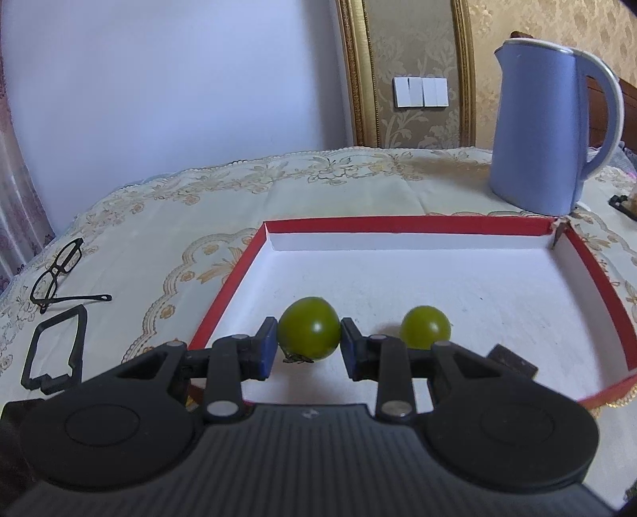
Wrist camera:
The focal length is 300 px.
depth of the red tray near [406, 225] approximately 271 mm
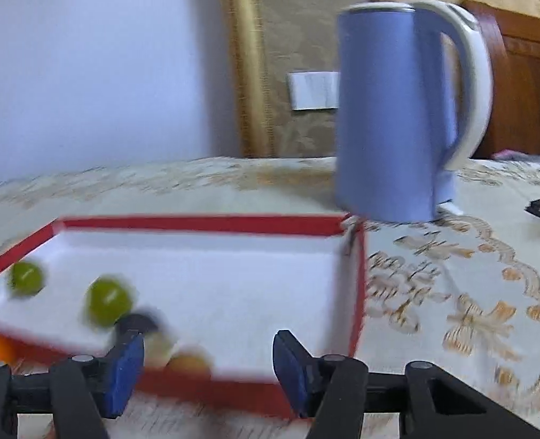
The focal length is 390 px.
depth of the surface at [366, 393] approximately 78 mm
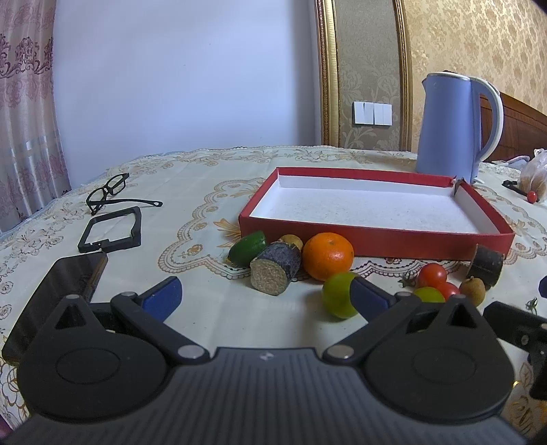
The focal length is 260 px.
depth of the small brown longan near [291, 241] approximately 223 mm
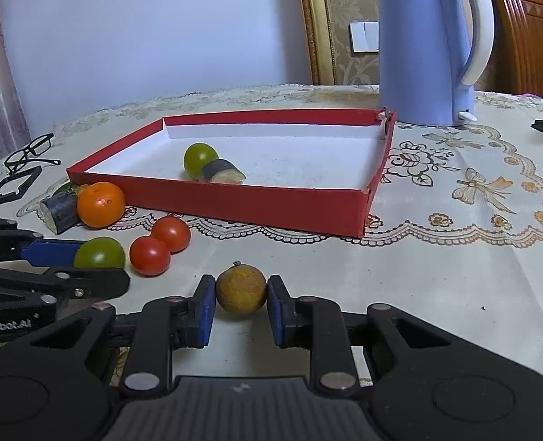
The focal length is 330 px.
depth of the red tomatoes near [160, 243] approximately 208 mm
